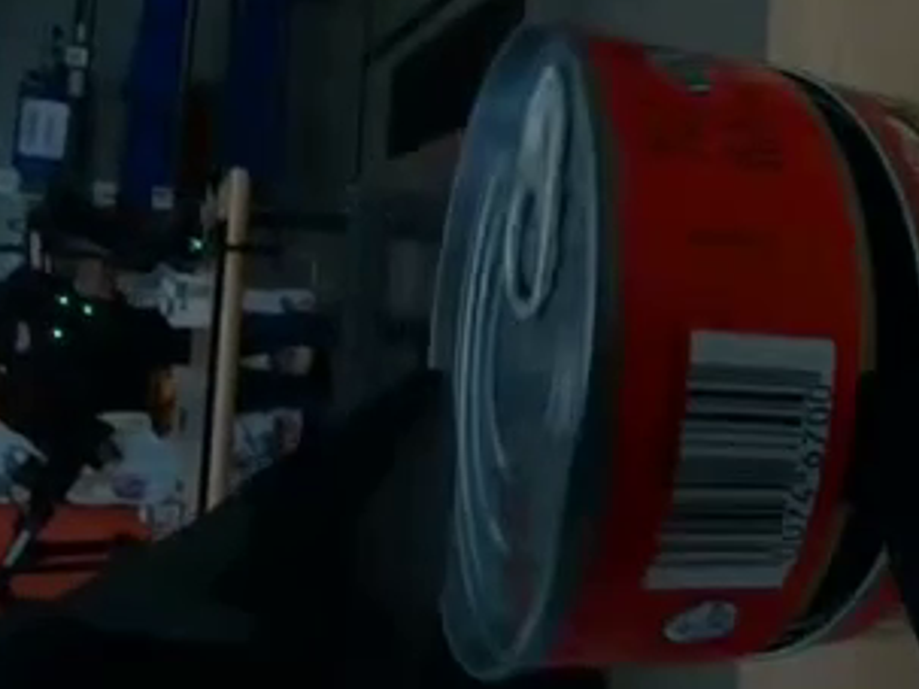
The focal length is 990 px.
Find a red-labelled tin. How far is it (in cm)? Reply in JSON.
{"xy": [653, 308], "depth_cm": 9.7}
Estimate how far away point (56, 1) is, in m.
3.958
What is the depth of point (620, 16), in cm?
214.8
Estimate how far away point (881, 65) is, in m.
0.161
